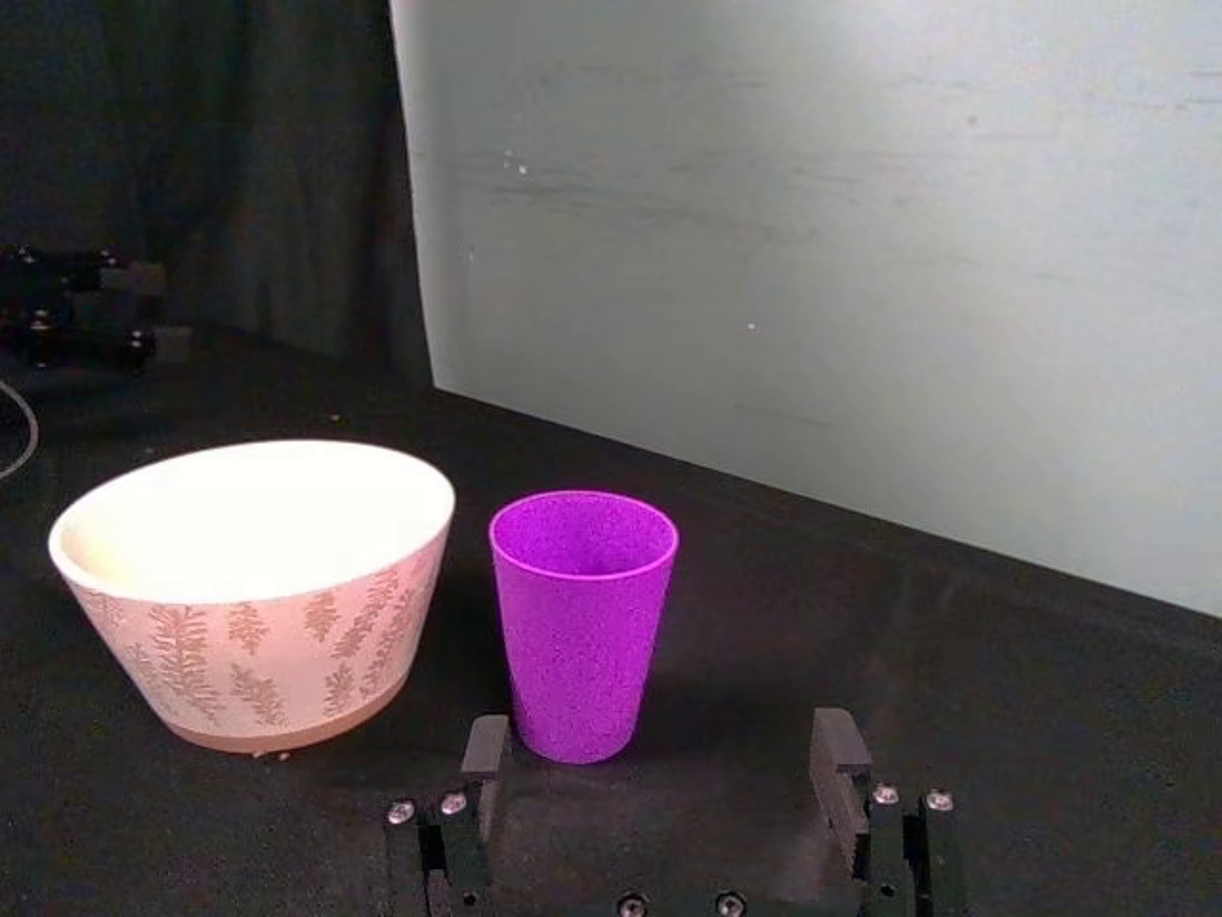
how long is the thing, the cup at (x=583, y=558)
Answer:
about 96 mm
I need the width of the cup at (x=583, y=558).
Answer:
about 51 mm
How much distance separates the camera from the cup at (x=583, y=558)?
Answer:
about 288 mm
